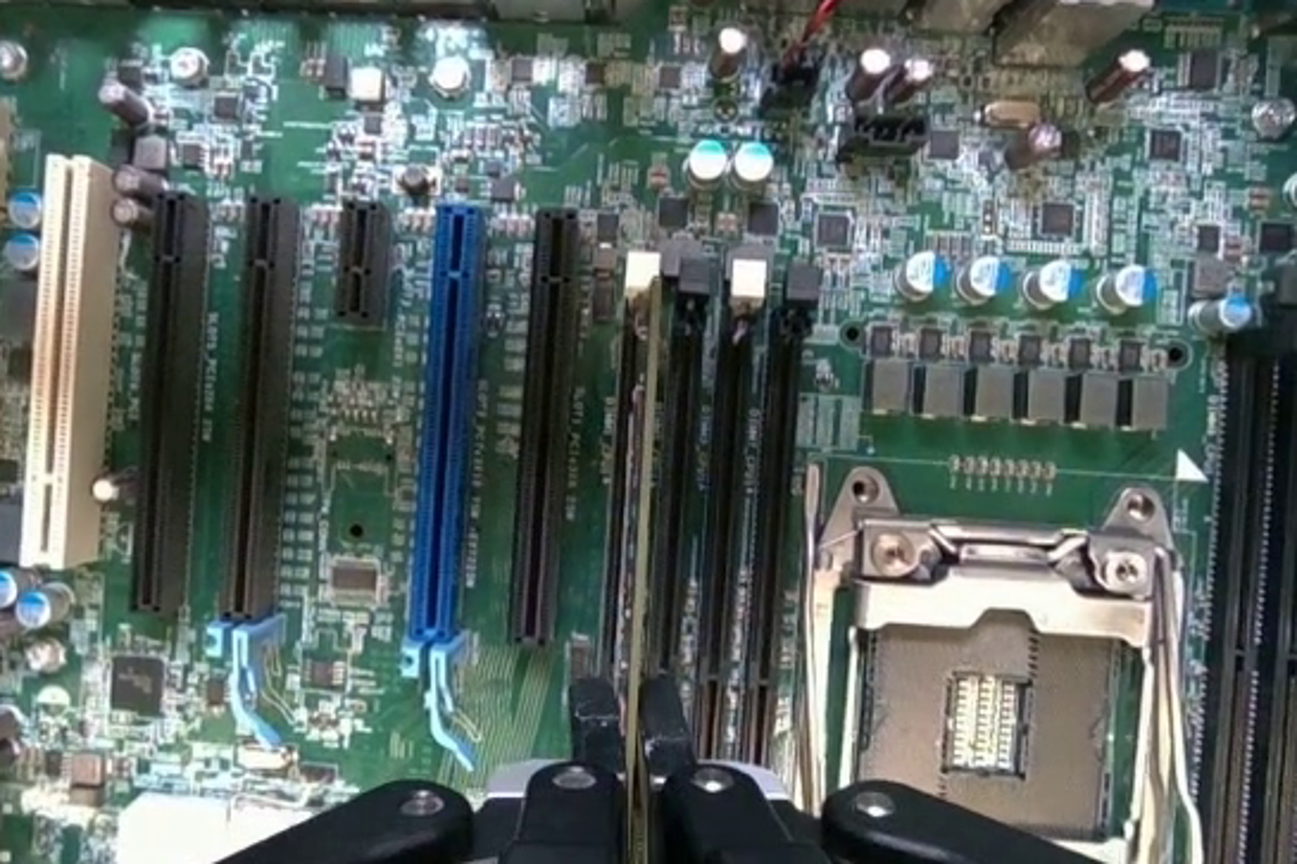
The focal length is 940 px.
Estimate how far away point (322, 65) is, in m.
0.204
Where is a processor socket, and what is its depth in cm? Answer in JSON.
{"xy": [988, 684], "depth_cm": 19.2}
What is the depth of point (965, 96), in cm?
19.5
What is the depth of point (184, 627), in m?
0.206
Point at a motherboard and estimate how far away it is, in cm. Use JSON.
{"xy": [358, 479], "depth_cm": 20.4}
